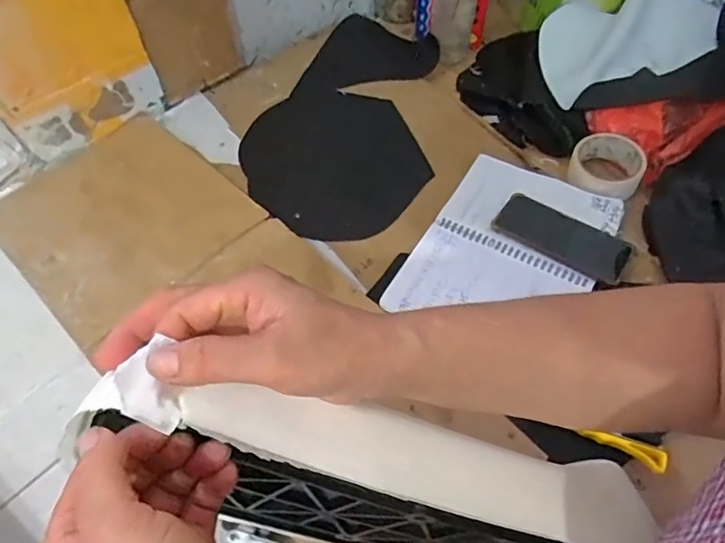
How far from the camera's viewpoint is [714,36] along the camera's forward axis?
816mm

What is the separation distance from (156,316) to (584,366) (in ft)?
0.750

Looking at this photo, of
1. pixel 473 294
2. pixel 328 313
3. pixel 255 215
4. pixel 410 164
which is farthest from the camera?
pixel 410 164

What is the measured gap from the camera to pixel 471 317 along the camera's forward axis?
0.294 meters

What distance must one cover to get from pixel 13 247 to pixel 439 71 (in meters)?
0.653

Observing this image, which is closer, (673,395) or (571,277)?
(673,395)

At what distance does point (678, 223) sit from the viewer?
2.184ft

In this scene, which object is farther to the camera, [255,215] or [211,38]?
[211,38]

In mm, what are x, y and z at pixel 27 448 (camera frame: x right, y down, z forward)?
(-338, 179, 556)

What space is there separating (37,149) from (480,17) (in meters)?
0.696

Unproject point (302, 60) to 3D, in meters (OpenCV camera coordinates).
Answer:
(-0.096, -0.342, 0.853)

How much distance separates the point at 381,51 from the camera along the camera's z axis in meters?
0.848

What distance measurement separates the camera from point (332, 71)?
2.769 ft

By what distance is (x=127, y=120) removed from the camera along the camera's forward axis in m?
0.776

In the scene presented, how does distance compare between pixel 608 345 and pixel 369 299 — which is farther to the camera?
pixel 369 299

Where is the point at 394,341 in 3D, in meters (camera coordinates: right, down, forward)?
(0.017, 0.035, 0.269)

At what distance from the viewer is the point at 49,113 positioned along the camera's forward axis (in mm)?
712

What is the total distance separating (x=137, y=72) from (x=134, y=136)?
0.295ft

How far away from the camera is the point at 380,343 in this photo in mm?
265

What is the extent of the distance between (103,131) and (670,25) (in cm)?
87.0

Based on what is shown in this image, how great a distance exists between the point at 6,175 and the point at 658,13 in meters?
0.979

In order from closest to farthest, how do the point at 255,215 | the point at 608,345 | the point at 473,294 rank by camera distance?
the point at 608,345 < the point at 473,294 < the point at 255,215

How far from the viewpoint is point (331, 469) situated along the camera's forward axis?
28.0 cm
